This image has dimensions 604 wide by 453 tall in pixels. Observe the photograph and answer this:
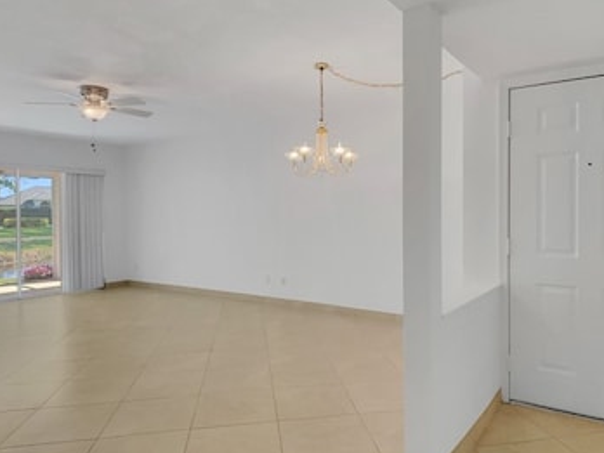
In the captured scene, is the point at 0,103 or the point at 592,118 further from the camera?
the point at 0,103

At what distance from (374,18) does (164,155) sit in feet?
18.6

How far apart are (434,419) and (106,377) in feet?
9.28

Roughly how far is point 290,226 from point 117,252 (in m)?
3.91

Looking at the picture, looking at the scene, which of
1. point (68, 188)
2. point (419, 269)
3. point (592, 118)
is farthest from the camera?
point (68, 188)

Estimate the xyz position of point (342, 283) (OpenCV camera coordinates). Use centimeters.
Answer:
(57, 74, 555)

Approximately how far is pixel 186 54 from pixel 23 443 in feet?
9.37

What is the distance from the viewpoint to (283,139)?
6069 millimetres

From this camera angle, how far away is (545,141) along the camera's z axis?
8.75 feet

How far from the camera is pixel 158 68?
385 centimetres

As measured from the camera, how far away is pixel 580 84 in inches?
99.8

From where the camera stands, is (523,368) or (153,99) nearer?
(523,368)

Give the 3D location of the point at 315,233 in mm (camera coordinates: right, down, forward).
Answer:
(217, 87, 5810)

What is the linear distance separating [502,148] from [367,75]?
157cm

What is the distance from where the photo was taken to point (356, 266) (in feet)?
17.7

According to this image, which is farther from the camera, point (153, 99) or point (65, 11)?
point (153, 99)

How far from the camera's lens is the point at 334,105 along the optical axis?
5139mm

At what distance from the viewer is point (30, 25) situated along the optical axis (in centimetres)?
304

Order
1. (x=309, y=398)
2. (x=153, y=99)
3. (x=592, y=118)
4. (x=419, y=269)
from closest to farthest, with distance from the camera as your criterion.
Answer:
(x=419, y=269) → (x=592, y=118) → (x=309, y=398) → (x=153, y=99)

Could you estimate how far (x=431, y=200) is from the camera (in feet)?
6.34

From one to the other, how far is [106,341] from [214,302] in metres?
2.02

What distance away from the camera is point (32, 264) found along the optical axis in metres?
8.21

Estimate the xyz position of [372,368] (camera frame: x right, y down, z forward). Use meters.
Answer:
(0.62, 1.21, 3.61)
